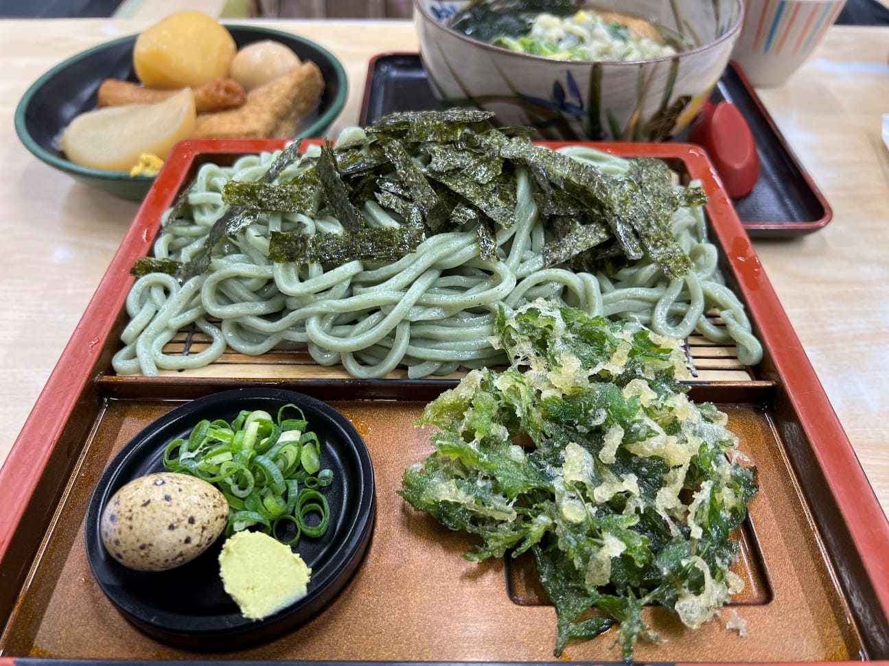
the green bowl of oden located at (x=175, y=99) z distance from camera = 36.2 cm
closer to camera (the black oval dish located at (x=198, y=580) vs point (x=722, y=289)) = the black oval dish located at (x=198, y=580)
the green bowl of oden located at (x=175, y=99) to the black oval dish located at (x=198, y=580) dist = 23.3 cm
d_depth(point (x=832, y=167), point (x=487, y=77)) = 5.5 cm
